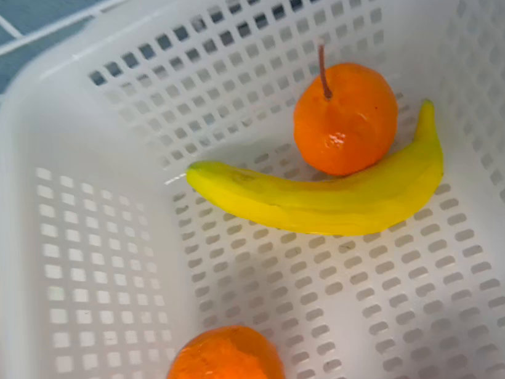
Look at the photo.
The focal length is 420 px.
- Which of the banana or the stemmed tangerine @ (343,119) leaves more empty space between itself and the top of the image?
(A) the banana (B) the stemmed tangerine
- A
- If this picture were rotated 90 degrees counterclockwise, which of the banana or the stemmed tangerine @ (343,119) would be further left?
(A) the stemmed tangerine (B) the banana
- A
